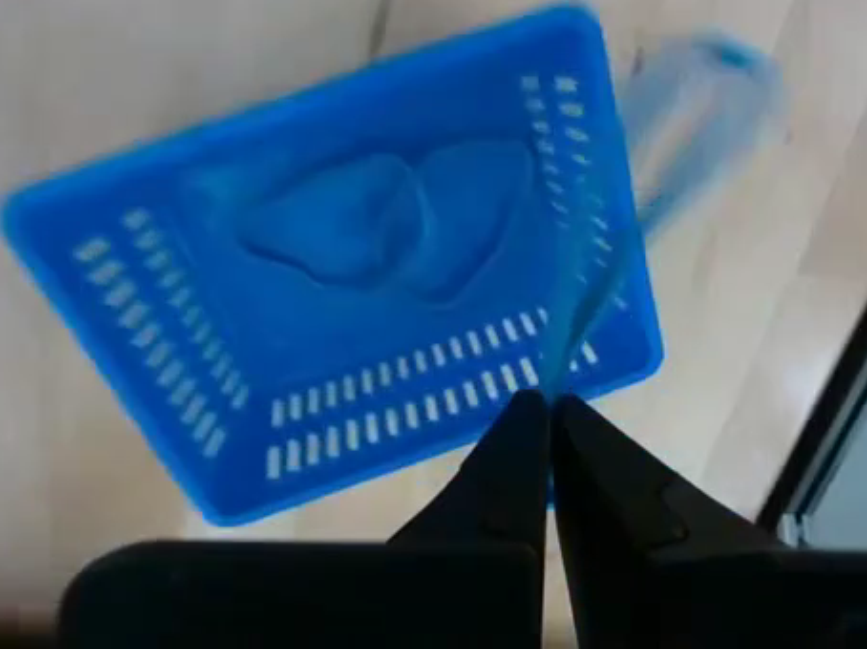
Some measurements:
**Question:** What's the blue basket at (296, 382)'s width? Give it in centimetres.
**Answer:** 15.3 cm

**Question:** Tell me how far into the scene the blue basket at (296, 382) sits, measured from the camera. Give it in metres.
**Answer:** 0.231 m

